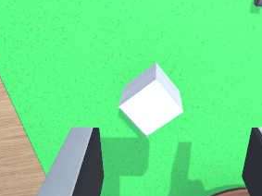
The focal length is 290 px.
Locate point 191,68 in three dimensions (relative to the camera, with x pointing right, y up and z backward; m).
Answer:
(0.043, 0.021, -0.205)

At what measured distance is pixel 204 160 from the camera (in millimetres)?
237

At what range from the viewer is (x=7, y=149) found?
128.6cm

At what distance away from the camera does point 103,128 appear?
0.232m

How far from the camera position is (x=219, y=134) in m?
0.226

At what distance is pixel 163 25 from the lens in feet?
0.637

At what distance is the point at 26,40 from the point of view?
206 millimetres

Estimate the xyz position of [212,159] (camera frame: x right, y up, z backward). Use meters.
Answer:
(0.069, -0.052, -0.236)

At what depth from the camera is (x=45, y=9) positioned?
197 mm

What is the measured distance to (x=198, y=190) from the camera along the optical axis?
0.251m

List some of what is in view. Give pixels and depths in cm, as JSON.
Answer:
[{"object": "block", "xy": [151, 100], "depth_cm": 17.8}]
